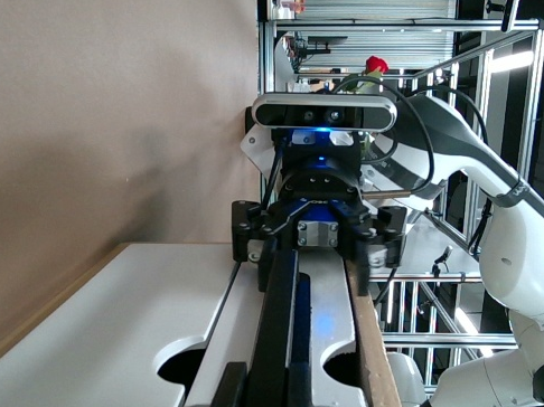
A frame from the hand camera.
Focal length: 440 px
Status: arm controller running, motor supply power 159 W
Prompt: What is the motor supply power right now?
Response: 159 W

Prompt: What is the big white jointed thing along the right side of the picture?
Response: It is a robot arm with grey joints.

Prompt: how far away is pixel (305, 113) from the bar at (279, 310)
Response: 18.2 cm

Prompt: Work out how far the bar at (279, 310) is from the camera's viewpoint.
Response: 18.8 cm

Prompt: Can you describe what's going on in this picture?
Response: A black gripper with long dark fingers reaches out over white panels that have rounded cut-outs, next to a plain beige wall. A white robot arm with grey joints is on the right, with a silver camera bar in the upper middle. Metal framing and bright lights fill the background, and something like a red flower peeks out near the top.

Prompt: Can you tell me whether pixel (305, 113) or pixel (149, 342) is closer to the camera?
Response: Pixel (149, 342)

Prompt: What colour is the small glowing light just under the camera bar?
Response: Blue

